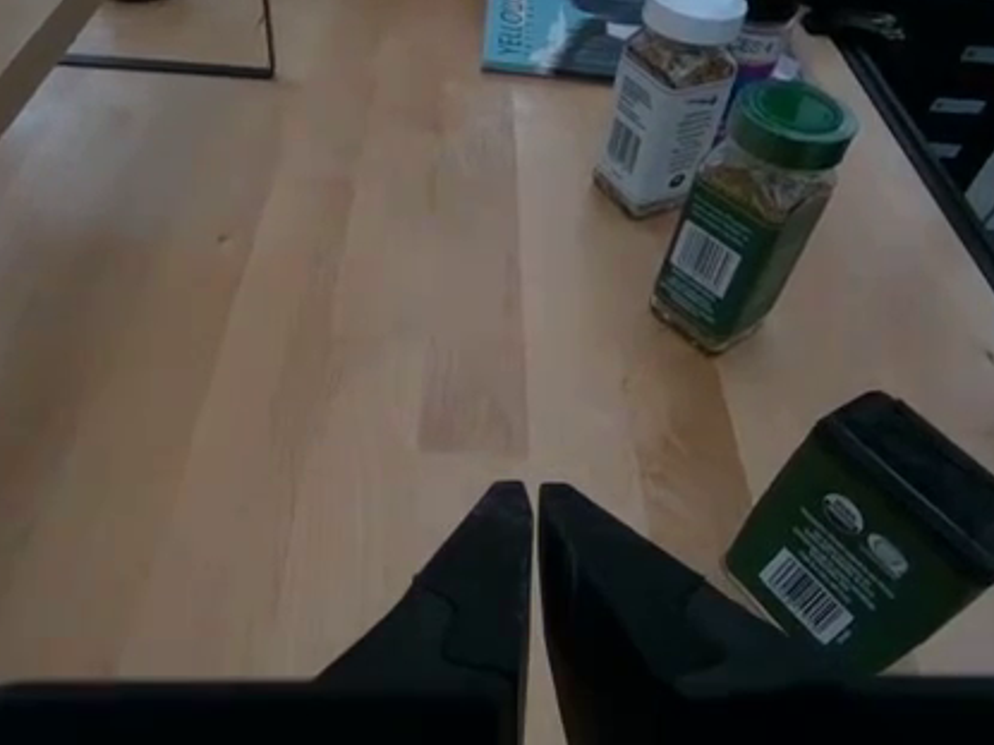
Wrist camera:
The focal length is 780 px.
Operator: How far does the hand need to go straight ahead to be even with the dark green pepper tin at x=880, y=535?
Robot: 9.0 cm
Operator: Must the end effector translate rightward to align with the white-lidded jar at x=664, y=92? Answer yes or no.
Robot: yes
Operator: Is the green-lidded jar at x=746, y=212 left or right of the gripper, and by how much?
Robot: 9.7 cm right
Operator: Along the gripper's pointing direction, would the green-lidded jar at x=746, y=212 lie beyond a 10 cm advance? Answer yes or no.
Robot: yes
